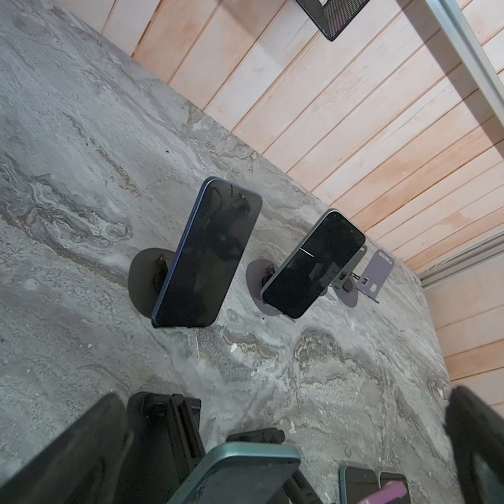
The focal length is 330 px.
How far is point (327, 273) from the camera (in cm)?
42.1
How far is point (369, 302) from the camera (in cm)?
66.4
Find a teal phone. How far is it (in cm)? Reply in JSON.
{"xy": [240, 472], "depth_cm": 19.6}
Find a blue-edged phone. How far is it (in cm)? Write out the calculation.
Location: (227, 206)
Opposite edges: (179, 326), (236, 185)
Span in the image = √((236 − 179)² + (326 − 185)²) = 152 px
True span ≈ 14.0 cm
Depth = focal length × true span ÷ span in the image = 330 × 14.0 ÷ 152 = 30.4 cm
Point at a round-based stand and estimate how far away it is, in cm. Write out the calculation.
Location: (148, 264)
Opposite edges: (134, 306), (157, 248)
Span in the image = √((157 − 134)² + (306 − 248)²) = 62 px
True span ≈ 6.6 cm
Depth = focal length × true span ÷ span in the image = 330 × 6.6 ÷ 62 = 35.1 cm
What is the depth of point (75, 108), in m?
0.395
